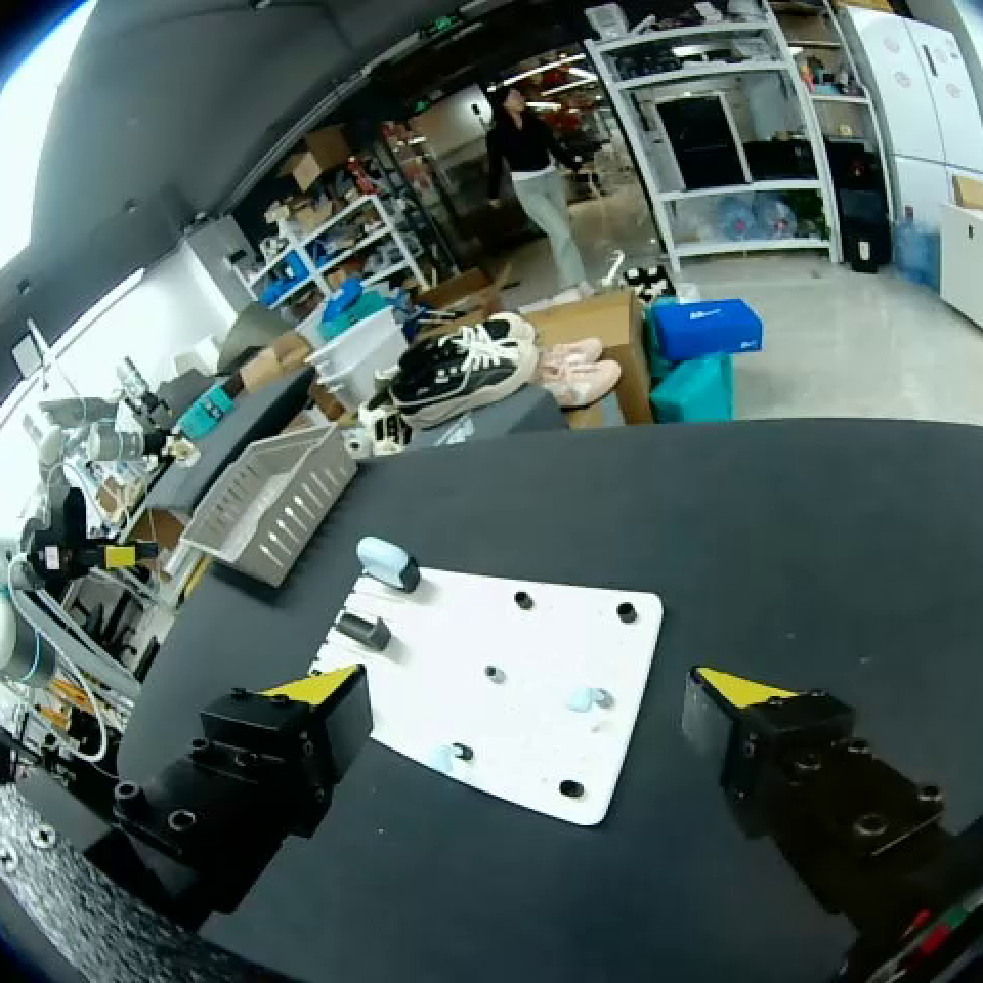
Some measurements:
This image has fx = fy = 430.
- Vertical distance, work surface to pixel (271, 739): 21.9 centimetres
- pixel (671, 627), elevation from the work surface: 0.0 centimetres
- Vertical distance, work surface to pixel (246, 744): 22.0 centimetres
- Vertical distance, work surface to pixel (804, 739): 17.9 centimetres
